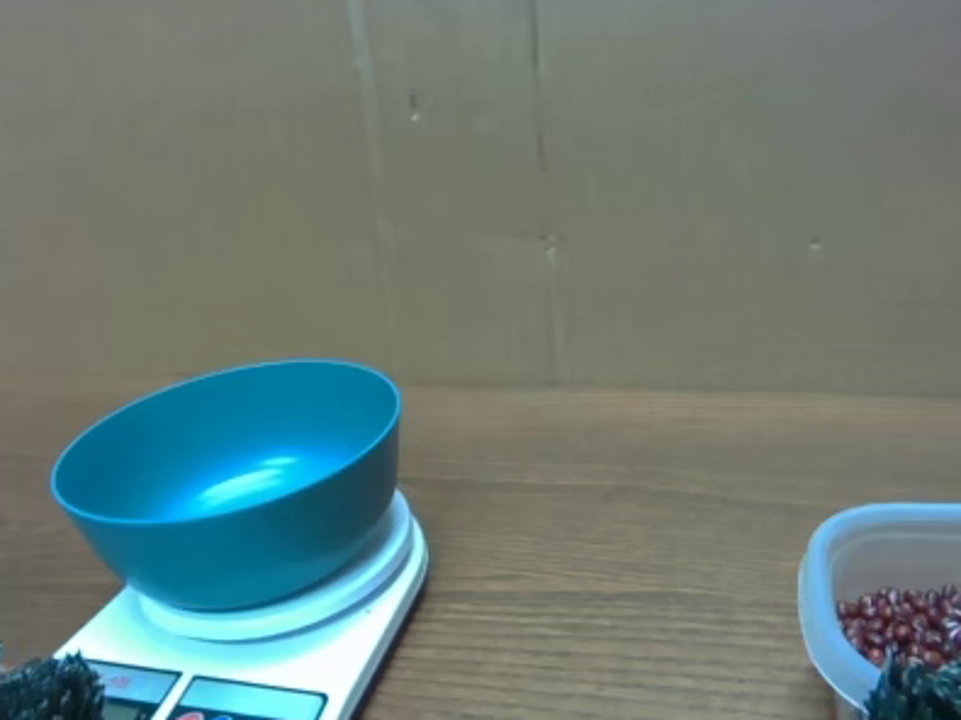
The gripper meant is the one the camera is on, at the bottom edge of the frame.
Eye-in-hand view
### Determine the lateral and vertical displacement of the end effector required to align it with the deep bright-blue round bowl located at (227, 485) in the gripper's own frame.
Left 15.2 cm, down 15.5 cm.

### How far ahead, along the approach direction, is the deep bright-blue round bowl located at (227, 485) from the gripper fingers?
32.3 cm.

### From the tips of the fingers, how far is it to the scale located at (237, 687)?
28.0 cm.

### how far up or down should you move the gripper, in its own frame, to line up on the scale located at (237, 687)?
Down 17.8 cm.

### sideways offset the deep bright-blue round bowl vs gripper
Left 15.2 cm.

